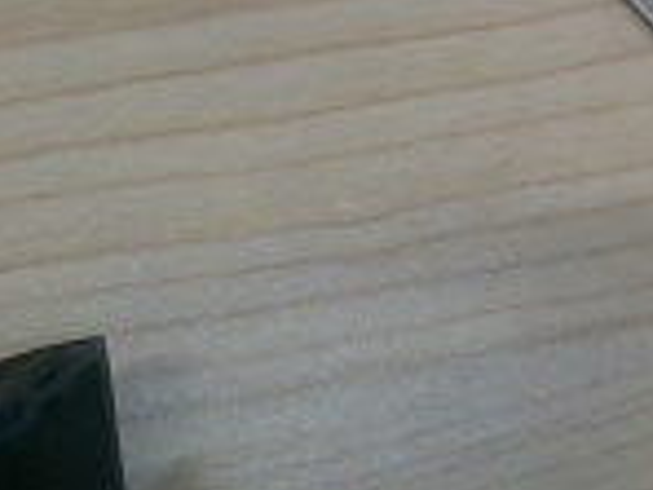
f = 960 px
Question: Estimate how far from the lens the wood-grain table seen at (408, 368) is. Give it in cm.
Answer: 10.9

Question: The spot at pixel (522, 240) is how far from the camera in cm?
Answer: 11.5

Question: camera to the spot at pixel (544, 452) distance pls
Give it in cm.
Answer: 10.1

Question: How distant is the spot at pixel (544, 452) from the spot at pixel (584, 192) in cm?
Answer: 3.4

